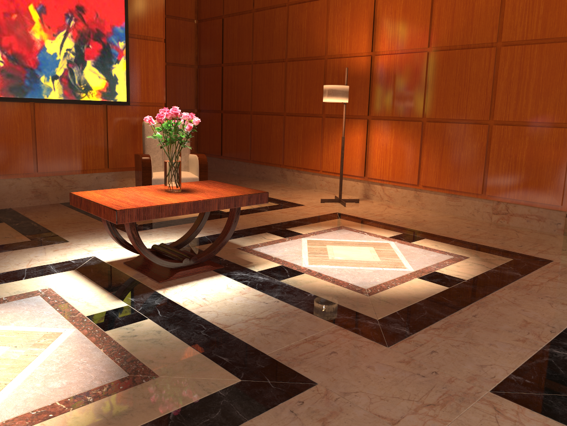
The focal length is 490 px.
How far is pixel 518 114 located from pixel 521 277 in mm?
2157

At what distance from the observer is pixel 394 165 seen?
615 centimetres

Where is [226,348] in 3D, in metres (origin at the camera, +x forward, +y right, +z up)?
(2.34, -0.27, -0.74)

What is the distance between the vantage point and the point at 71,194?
3.28 m

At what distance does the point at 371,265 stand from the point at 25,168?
388 centimetres

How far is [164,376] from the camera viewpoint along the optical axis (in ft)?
6.82

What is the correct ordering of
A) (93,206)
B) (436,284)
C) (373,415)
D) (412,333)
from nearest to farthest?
(373,415) < (412,333) < (93,206) < (436,284)

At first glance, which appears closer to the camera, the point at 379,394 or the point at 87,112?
the point at 379,394

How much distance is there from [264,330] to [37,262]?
6.38ft

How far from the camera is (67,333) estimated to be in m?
2.45

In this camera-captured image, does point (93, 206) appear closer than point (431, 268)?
Yes

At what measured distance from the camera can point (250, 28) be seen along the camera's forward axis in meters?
7.91

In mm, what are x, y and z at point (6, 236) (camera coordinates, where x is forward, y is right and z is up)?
(4178, -2360, -363)

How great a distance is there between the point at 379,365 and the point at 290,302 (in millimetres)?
819

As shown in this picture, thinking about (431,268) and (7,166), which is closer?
(431,268)

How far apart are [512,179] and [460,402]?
370 cm

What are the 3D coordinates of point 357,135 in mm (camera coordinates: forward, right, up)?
(6521, 990, 773)

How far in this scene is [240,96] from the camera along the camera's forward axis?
8.25 meters

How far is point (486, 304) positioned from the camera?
2.99m

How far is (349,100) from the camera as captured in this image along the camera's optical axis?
657 cm

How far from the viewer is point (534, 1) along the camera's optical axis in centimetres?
480

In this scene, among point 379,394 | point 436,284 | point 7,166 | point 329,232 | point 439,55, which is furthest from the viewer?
point 439,55

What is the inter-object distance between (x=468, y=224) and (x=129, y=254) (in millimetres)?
3437
